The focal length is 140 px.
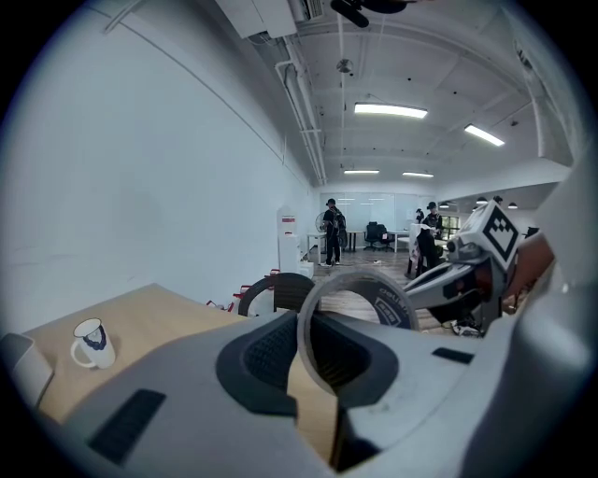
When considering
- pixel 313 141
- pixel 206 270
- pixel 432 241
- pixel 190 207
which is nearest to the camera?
pixel 190 207

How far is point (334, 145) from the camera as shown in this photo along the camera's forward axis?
4097 mm

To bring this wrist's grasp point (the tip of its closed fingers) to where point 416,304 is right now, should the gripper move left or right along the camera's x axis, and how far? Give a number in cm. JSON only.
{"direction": "right", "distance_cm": 14.2}

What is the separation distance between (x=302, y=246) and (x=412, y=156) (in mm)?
5041

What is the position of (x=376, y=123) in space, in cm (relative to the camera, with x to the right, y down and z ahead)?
(199.0, -309.1, 282.6)

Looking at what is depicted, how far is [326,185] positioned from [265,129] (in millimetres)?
3687

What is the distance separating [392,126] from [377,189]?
2.355 meters

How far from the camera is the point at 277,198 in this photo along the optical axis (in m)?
2.164

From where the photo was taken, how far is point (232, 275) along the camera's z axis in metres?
1.157

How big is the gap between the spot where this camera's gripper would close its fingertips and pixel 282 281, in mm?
951

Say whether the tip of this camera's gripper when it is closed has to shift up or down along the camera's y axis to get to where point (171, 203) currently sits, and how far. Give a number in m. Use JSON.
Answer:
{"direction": "up", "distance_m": 0.259}

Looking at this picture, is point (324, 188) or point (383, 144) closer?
point (383, 144)

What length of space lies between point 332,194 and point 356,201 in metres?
0.941

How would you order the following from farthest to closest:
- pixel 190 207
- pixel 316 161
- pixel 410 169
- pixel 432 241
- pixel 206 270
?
pixel 410 169, pixel 316 161, pixel 432 241, pixel 206 270, pixel 190 207

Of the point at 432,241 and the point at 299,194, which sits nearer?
the point at 432,241

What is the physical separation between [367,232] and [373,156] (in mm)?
2800

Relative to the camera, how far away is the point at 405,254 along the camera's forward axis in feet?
13.484

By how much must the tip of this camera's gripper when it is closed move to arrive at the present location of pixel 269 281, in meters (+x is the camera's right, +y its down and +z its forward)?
(-0.245, 0.262, 0.916)

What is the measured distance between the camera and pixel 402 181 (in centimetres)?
454.8

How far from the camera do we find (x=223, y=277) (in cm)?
105.1

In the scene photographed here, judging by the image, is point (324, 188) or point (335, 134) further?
point (324, 188)

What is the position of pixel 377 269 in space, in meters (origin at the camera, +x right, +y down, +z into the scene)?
(1.770, 0.686, 3.006)

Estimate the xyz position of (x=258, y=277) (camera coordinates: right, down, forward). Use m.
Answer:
(-0.504, 0.449, 1.595)

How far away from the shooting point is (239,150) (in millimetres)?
1200

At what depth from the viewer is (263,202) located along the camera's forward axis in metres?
1.749

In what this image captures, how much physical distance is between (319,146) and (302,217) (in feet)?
6.061

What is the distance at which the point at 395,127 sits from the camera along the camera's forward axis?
2.765 meters
